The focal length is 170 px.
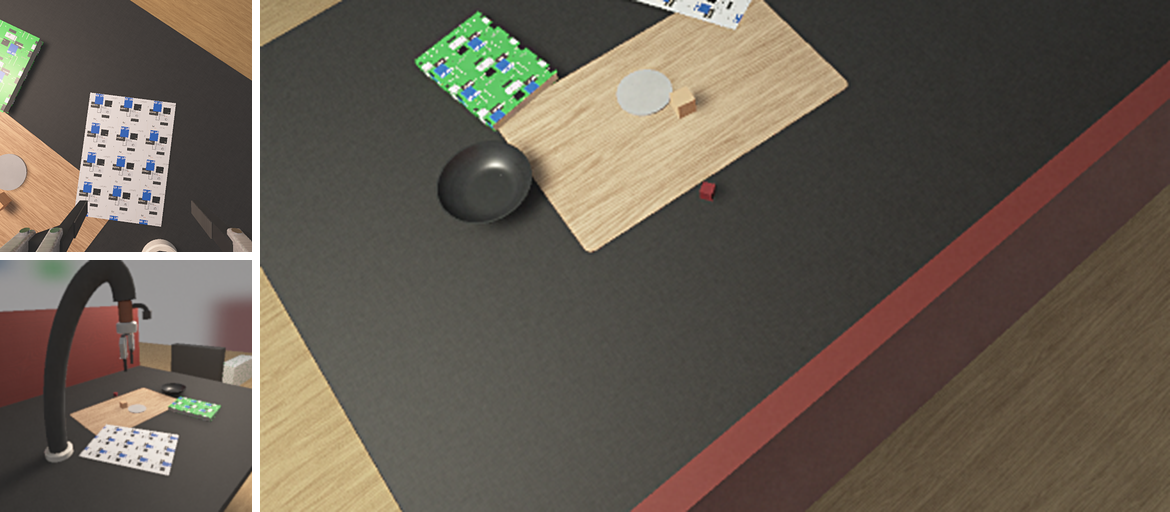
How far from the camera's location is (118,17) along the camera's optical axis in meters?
0.428

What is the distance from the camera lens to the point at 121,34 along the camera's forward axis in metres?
0.426

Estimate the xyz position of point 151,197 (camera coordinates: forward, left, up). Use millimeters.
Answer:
(412, -61, -170)

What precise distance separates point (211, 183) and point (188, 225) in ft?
0.375

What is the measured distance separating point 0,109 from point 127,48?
1.099ft

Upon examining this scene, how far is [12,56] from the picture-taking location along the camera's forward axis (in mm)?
408

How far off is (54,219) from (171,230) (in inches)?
10.98

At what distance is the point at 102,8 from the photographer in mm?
429

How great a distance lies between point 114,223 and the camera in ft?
1.355

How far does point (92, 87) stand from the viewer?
423 mm

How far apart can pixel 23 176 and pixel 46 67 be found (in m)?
0.269

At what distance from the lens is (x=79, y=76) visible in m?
0.424

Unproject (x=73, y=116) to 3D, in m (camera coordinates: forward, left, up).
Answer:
(0.422, 0.129, 0.024)

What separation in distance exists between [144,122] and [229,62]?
0.935m

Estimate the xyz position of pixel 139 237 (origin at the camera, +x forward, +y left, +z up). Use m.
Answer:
(0.411, -0.033, -0.266)

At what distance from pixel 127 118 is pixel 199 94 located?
0.606ft

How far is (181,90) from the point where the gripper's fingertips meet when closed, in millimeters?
351

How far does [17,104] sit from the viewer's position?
42.4 cm

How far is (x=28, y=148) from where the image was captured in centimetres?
41.9
